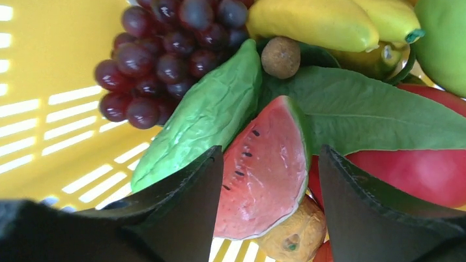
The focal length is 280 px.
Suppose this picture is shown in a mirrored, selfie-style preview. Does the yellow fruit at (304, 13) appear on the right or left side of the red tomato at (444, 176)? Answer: Right.
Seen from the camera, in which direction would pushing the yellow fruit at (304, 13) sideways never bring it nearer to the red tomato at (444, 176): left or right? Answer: Left.
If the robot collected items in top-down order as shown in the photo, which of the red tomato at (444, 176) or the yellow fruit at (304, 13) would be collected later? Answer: The red tomato.
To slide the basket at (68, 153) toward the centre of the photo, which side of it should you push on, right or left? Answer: Left.
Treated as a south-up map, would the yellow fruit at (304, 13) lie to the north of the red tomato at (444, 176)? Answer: No.
